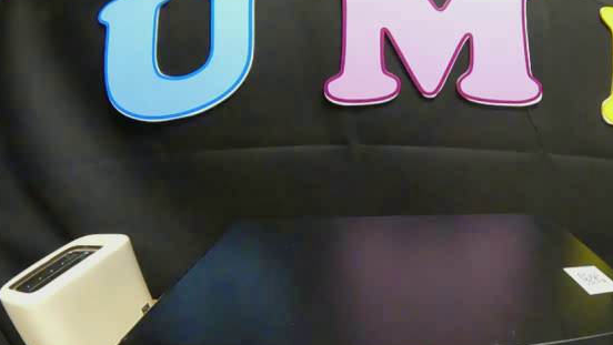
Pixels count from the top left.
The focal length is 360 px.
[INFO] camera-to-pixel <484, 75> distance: 533 mm
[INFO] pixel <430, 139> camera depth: 556 mm
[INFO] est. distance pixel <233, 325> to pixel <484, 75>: 560 mm
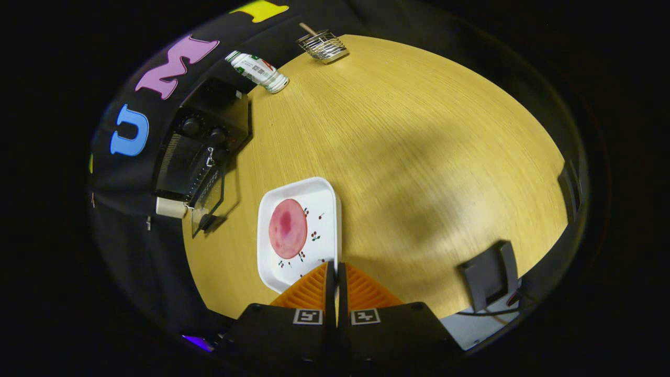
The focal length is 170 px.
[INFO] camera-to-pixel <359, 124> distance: 211 mm
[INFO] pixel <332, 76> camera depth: 259 mm
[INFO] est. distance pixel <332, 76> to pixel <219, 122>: 244 mm
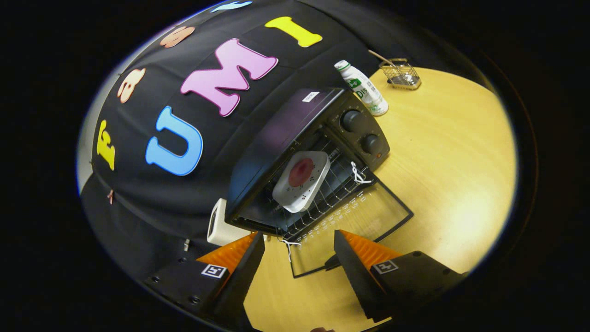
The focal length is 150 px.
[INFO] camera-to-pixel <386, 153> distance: 264 mm
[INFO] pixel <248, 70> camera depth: 464 mm
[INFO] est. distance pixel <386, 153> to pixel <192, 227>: 1066 mm
